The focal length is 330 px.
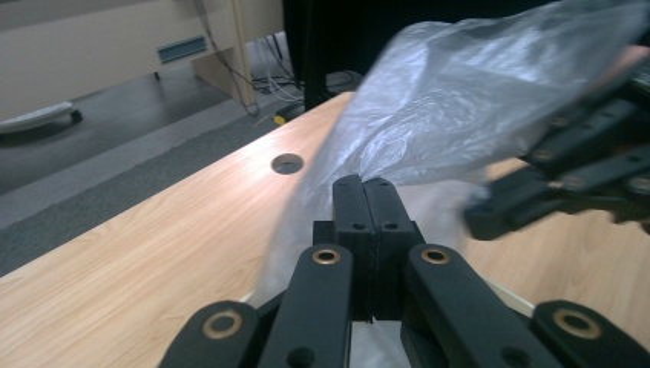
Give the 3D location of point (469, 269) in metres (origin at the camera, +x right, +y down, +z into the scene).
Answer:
(0.029, 0.017, 0.067)

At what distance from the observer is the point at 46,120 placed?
1.55 m

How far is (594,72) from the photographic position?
0.533ft

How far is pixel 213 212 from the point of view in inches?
17.14

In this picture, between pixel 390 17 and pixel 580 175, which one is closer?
pixel 580 175

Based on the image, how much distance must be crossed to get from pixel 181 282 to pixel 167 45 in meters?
1.29

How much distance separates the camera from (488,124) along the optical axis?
15.6 centimetres

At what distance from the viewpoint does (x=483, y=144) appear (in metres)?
0.15

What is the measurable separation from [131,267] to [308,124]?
34.7cm

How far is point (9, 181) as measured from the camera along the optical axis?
1.34 m

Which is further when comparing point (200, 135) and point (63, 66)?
point (200, 135)

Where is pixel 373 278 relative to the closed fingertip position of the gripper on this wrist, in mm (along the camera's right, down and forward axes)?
(2, 16, -31)

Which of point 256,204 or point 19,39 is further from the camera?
point 19,39

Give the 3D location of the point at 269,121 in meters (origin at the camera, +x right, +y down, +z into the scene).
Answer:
(-0.285, -0.310, 1.662)

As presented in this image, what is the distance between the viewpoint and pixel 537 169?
153mm

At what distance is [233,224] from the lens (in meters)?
0.42

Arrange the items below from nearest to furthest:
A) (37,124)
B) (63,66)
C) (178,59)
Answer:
(63,66) < (178,59) < (37,124)

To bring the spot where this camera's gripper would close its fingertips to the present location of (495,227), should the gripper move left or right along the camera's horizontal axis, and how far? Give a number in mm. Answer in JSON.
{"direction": "right", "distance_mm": 65}

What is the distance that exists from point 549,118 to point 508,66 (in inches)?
1.33

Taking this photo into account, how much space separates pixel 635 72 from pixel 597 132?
4.1cm

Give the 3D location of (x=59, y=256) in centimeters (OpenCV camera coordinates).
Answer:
(-31.1, 8.5, 38.4)

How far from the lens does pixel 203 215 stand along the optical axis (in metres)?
0.43

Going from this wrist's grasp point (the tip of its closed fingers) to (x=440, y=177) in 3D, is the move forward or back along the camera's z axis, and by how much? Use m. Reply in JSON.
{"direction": "forward", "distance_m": 0.028}

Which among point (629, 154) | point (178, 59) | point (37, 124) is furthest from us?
point (37, 124)

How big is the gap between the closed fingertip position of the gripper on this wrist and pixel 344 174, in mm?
21

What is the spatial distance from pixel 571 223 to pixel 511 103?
1.145 ft

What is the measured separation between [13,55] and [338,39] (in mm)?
1163
